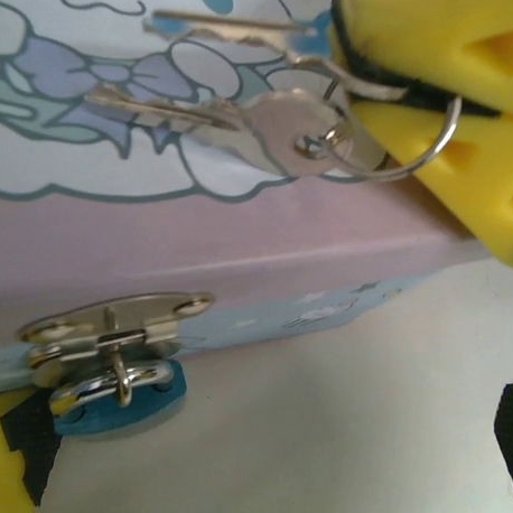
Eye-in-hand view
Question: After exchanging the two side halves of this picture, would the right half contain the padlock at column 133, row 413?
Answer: Yes

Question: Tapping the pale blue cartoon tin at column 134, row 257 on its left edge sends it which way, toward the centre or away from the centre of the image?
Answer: Toward the centre

